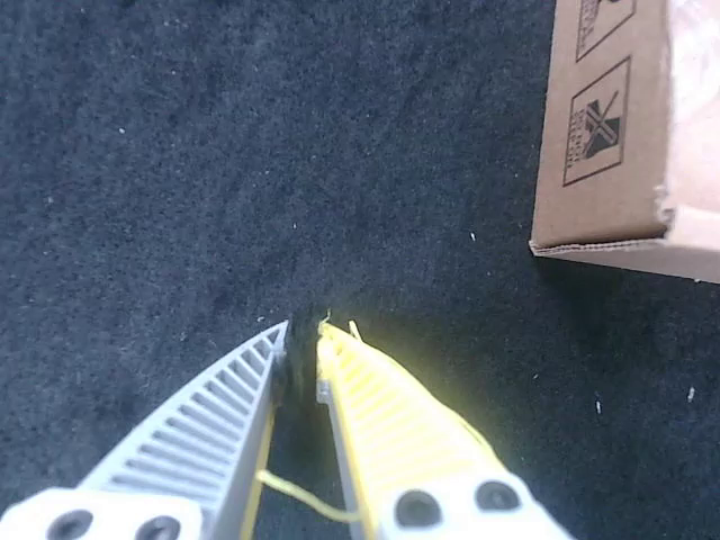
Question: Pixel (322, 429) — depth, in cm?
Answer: around 13.0 cm

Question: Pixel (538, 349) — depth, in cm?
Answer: around 14.1 cm

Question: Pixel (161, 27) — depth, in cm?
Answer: around 13.7 cm

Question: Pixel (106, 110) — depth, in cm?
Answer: around 13.4 cm

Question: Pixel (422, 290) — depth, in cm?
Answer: around 13.9 cm

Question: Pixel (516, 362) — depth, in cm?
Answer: around 14.1 cm

